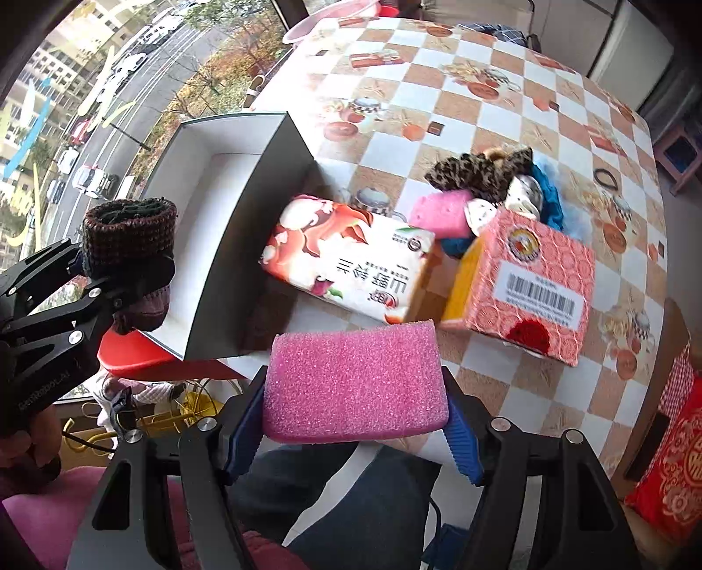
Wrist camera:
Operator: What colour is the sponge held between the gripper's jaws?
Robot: Pink
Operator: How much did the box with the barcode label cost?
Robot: Can't tell from the photo
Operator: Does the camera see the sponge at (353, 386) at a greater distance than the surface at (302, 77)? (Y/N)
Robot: N
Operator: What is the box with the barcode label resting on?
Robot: The checkered tablecloth
